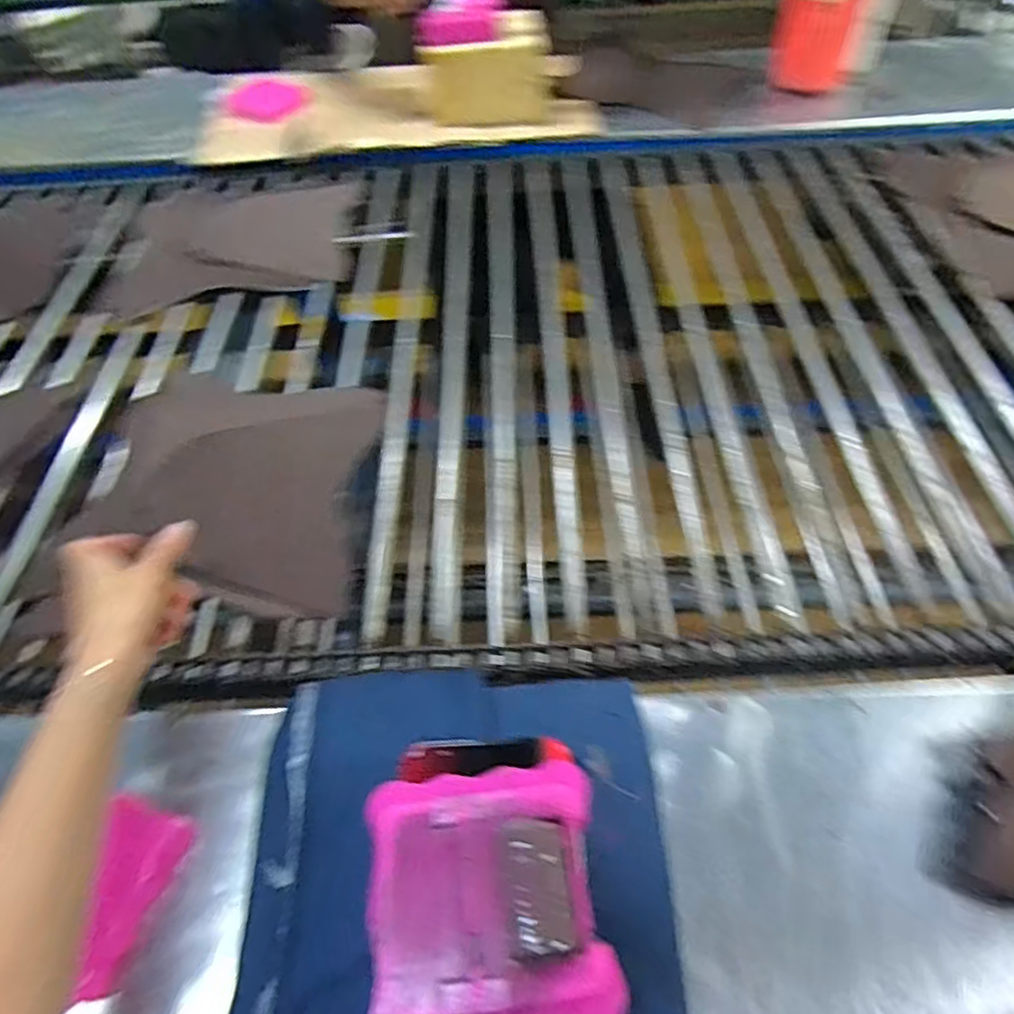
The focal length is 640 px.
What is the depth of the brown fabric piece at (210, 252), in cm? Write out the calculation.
Opposite edges: (93, 302), (347, 255)
Real size ≈ 36.5 cm
Apparent size = √((347 − 93)² + (302 − 255)²) = 258 px
Distance from the camera = focal length × real size / apparent size = 640 × 36.5 / 258 = 90.5 cm
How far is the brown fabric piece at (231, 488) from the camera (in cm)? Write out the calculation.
Opposite edges: (58, 534), (351, 534)
Real size ≈ 28.3 cm
Apparent size = 351 − 58 = 293 px
Distance from the camera = focal length × real size / apparent size = 640 × 28.3 / 293 = 61.8 cm
